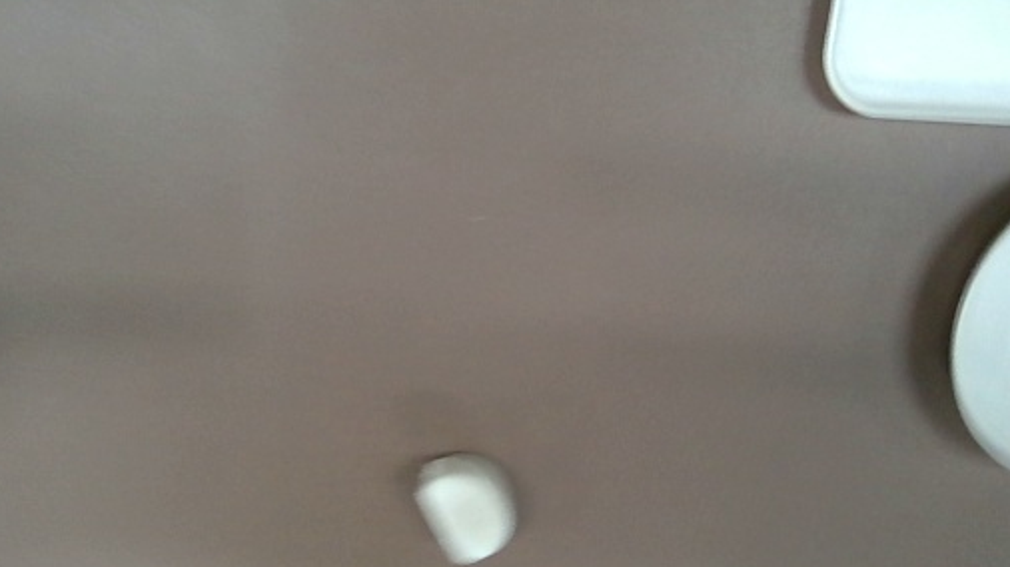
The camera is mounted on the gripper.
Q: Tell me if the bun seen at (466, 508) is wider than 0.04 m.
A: Yes
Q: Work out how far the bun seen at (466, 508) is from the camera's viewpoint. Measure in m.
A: 0.475
